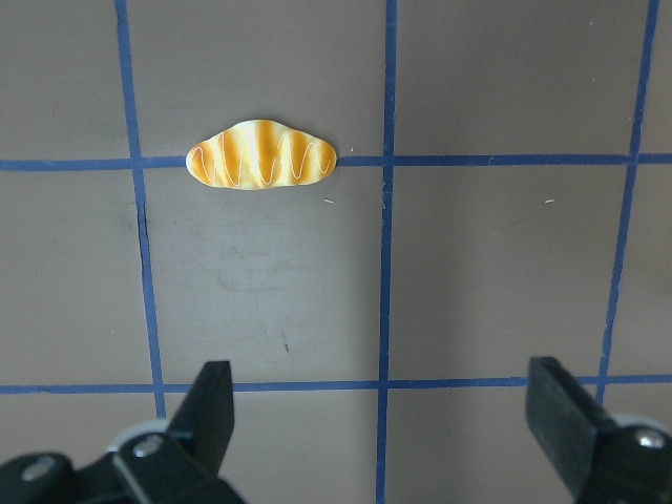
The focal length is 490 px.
**How far apart, point to point, are the spot at pixel (319, 439) and the spot at pixel (248, 187) (cm)? Just the number.**
29.3

**Please tell me the depth of the spot at pixel (45, 464) as seen from the camera. In cm, please. Just the number.**
9.2

**the spot at pixel (319, 439) vs the spot at pixel (16, 473), which is further away**
spot at pixel (319, 439)

